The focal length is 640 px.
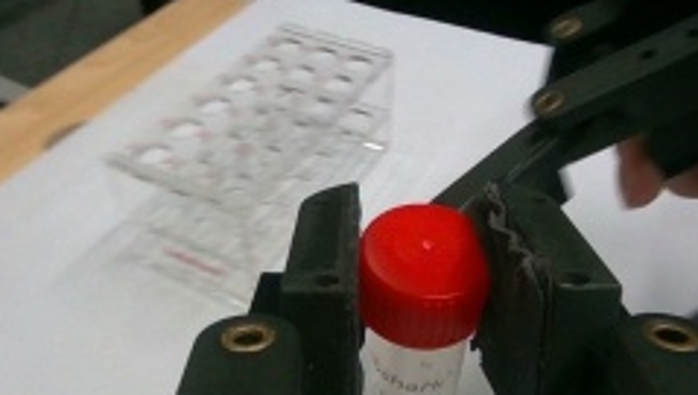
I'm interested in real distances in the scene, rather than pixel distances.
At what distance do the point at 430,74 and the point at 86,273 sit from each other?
0.287 metres

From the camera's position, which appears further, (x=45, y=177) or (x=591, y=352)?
(x=45, y=177)

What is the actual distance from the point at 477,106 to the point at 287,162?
0.199 metres

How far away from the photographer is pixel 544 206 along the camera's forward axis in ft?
0.313

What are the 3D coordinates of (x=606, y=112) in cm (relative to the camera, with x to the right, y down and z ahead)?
(6.0, -2.0, 14.7)

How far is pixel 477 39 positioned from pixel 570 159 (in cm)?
40.1

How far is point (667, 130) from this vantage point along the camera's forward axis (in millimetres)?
173

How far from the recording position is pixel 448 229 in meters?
0.104

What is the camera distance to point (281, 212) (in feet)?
1.215

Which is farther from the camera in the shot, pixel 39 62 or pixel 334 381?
pixel 39 62

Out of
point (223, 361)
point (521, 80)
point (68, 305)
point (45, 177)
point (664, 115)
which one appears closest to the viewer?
point (223, 361)

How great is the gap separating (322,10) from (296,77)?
9.20 inches

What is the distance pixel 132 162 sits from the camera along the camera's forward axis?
0.304 m

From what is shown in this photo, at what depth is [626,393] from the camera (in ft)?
0.225

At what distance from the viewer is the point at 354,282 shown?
0.083 meters

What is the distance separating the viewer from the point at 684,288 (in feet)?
1.085

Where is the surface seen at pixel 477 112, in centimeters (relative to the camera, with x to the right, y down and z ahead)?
(9.2, -6.0, 45.5)

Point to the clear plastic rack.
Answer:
(255, 144)
